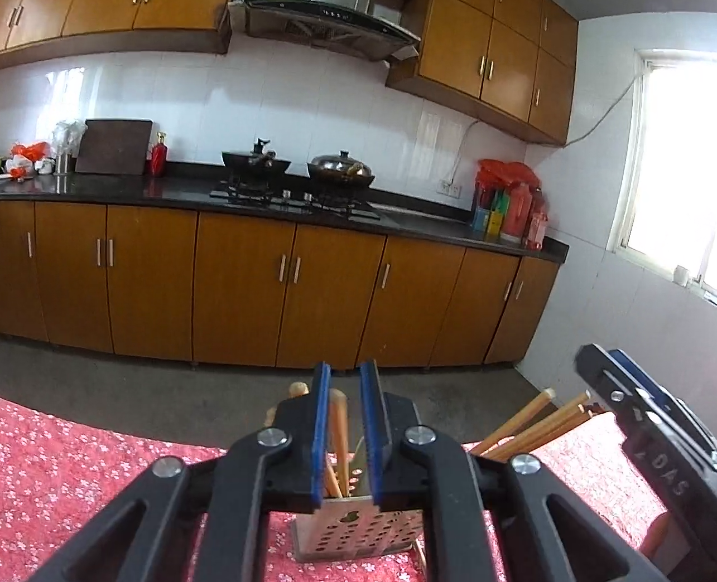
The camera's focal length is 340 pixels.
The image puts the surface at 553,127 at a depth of 1.67 metres.
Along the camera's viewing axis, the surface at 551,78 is 1.53 metres out.
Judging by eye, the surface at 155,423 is 1.04 metres from the camera.
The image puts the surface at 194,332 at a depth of 1.31 metres.
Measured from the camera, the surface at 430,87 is 1.51 metres away.
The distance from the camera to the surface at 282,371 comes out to 1.57 metres.
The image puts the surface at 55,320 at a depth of 1.07 metres.
